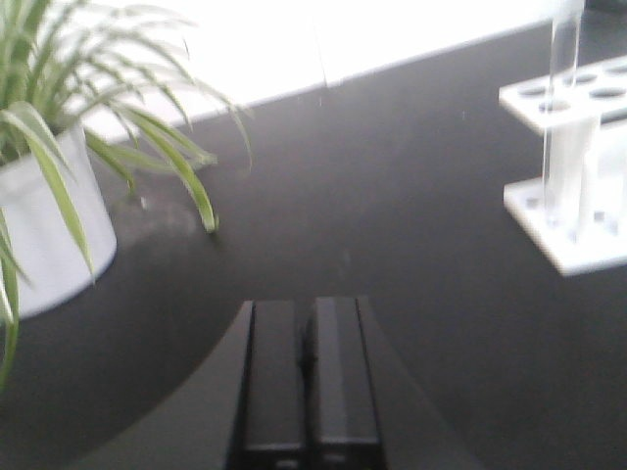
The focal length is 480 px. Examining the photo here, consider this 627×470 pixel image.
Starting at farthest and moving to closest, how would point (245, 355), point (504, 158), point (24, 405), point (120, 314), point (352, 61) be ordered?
point (352, 61) → point (504, 158) → point (120, 314) → point (24, 405) → point (245, 355)

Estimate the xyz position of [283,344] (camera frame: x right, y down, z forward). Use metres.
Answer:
(-0.004, 0.027, 0.102)

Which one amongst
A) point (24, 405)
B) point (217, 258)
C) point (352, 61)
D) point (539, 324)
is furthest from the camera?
point (352, 61)

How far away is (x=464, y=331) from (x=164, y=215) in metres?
0.35

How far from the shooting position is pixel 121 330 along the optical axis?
15.05 inches

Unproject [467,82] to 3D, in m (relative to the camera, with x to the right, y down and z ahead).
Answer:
(0.224, -0.181, 0.666)

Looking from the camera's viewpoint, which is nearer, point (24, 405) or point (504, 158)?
point (24, 405)

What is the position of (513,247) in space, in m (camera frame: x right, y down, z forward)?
(0.154, 0.024, 0.358)

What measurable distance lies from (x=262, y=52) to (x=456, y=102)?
32.5 cm

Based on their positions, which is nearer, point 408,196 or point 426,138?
point 408,196

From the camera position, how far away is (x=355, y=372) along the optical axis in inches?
3.56

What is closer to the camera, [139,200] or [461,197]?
[461,197]

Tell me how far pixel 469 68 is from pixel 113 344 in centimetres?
60.7

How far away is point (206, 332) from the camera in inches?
14.10

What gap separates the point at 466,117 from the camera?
57.2 centimetres

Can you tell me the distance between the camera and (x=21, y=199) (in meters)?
0.37

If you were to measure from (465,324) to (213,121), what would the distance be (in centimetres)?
57.6

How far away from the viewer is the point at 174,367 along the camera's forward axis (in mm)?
334

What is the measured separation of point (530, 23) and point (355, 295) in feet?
2.23

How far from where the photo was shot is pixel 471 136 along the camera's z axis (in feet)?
1.73

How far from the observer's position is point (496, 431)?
245mm

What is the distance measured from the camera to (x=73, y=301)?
431 mm

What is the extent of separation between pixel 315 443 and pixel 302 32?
30.02 inches
